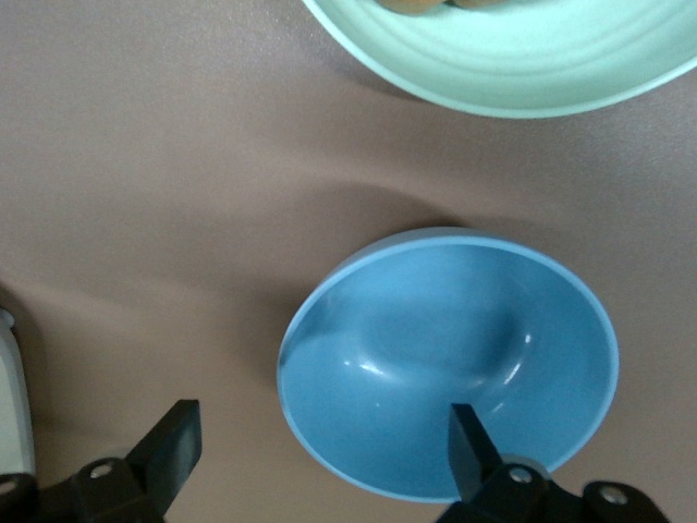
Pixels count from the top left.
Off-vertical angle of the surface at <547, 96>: 33 deg
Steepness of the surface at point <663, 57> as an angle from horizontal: 52 deg
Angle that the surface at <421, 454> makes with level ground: 67 deg
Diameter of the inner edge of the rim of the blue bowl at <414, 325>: 12.8 centimetres
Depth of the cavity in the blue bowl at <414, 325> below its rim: 5.2 centimetres
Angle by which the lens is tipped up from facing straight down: 24 deg
